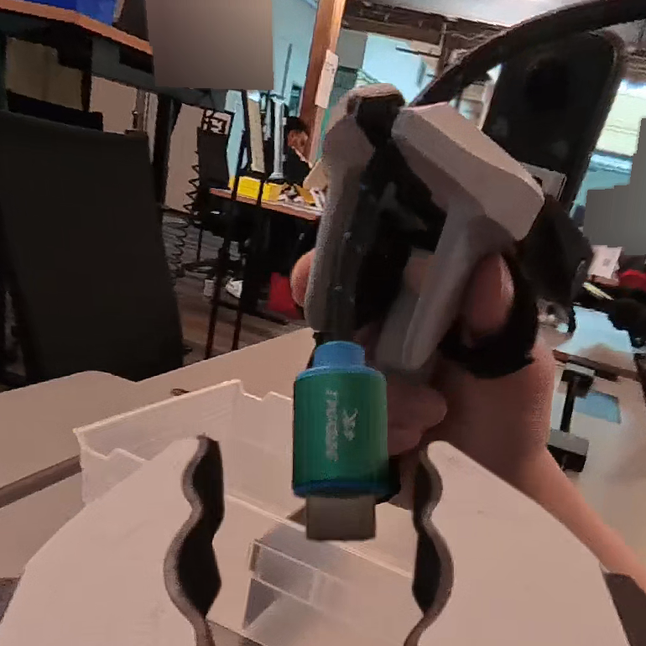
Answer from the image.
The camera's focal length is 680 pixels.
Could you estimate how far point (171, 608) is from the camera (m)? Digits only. 0.080
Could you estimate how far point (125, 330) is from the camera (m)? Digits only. 1.167
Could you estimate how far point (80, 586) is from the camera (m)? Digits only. 0.085
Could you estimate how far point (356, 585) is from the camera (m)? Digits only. 0.369
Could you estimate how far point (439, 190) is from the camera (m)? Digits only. 0.184
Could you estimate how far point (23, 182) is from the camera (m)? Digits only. 0.983
